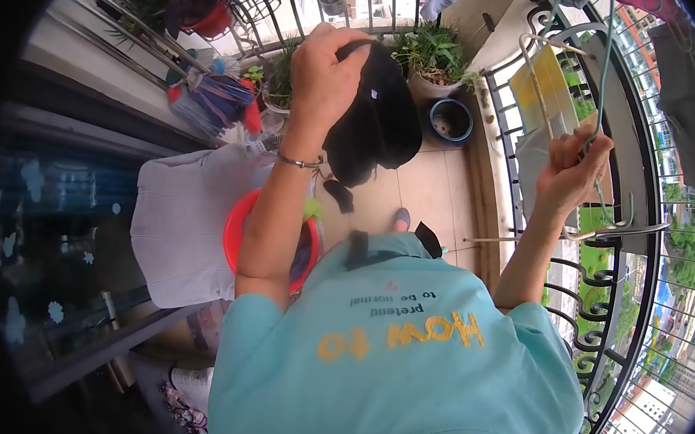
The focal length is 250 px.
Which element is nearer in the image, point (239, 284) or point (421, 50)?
point (239, 284)

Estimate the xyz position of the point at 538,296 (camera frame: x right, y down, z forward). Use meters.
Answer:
(0.297, 0.126, 0.292)

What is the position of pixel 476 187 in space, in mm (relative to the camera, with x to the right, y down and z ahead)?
(743, -174, 1294)

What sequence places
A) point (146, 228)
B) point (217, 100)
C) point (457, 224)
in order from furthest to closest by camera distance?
point (457, 224) > point (217, 100) > point (146, 228)

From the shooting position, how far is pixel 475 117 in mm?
1189

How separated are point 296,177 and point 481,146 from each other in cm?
131.5

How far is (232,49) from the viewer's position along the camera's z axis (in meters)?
1.304

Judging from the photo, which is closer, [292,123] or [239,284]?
[292,123]

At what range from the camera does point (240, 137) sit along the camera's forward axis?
1.435 meters

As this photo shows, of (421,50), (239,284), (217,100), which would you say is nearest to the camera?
(239,284)

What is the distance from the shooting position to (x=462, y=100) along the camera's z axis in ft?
3.931

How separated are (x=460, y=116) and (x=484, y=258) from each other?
84.4cm

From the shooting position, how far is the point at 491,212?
1212 mm

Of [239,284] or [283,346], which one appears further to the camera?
[239,284]

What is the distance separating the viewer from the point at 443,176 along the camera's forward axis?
1403 mm

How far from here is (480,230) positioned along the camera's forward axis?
1333 millimetres

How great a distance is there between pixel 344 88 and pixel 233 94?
3.022ft

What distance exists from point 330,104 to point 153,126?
1.118 meters

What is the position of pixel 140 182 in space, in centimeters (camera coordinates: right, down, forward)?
(-72.0, -11.8, 63.4)

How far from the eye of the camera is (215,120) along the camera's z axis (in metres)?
0.940

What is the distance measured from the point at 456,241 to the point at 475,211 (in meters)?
0.221

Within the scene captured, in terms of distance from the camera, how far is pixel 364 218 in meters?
1.453

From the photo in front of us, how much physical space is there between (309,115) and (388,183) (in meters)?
1.270
